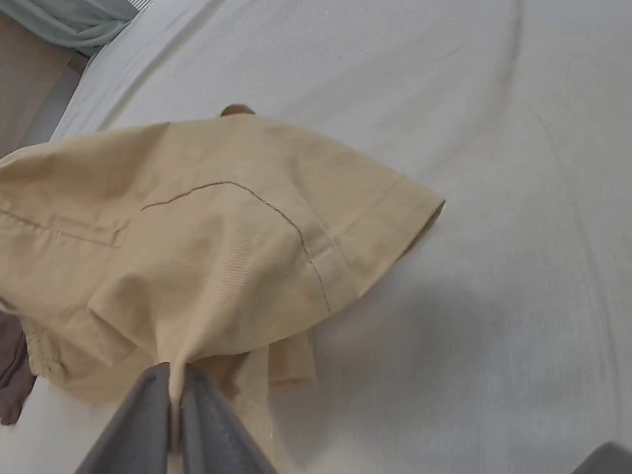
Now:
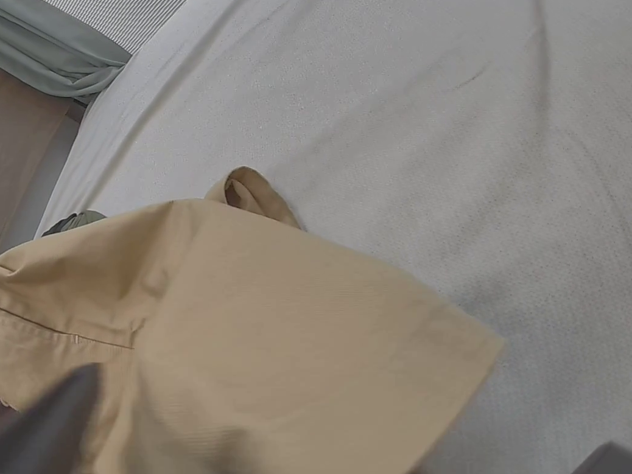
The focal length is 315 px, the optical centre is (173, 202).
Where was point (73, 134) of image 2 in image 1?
[74, 84]
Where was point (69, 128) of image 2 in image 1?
[69, 79]
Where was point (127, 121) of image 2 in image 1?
[131, 73]
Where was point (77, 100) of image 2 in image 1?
[80, 51]
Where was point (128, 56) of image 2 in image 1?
[135, 11]
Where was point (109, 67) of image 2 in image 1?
[115, 21]
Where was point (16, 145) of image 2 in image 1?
[17, 91]
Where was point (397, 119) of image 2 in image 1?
[379, 82]
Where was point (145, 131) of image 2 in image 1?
[149, 82]
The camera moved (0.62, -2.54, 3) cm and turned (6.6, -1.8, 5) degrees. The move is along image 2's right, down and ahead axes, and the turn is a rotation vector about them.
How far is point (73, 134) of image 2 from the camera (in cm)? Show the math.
In image 1: (74, 84)
Lens distortion: too large to triangulate
Depth by eye ≈ 129.7 cm
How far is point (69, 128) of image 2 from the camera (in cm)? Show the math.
In image 1: (69, 79)
Lens distortion: too large to triangulate
Depth by eye ≈ 129.1 cm
